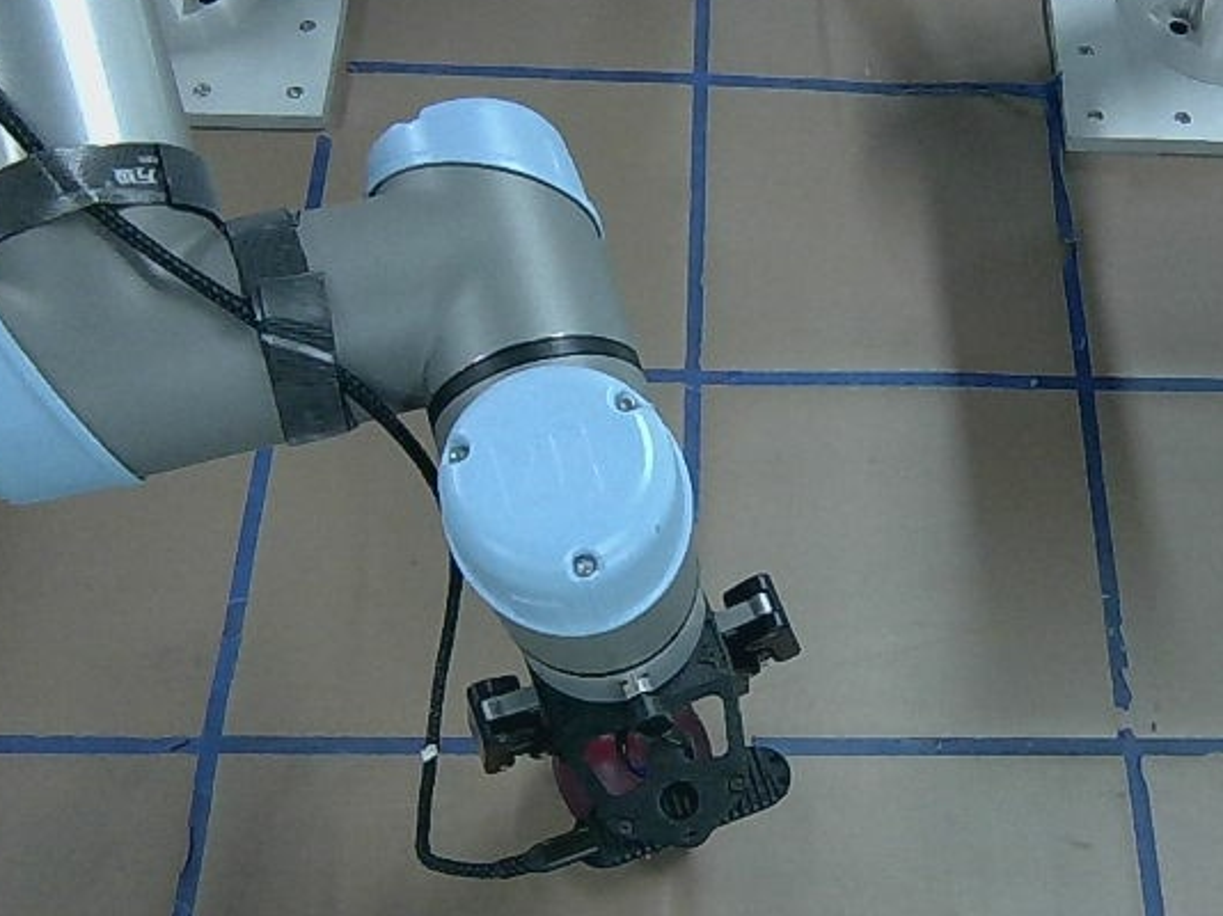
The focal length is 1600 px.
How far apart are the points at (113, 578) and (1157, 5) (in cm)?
76.0
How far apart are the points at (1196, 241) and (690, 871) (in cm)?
52.7
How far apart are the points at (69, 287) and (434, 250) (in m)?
0.114
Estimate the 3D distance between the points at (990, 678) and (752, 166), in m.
0.389
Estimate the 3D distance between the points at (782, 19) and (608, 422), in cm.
71.1
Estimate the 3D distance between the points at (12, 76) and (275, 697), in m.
0.425
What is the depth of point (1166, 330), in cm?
100.2
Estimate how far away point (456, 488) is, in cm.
48.6
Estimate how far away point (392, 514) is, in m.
0.913
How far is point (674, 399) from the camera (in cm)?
96.2
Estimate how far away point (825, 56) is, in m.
1.107
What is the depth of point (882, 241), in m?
1.033
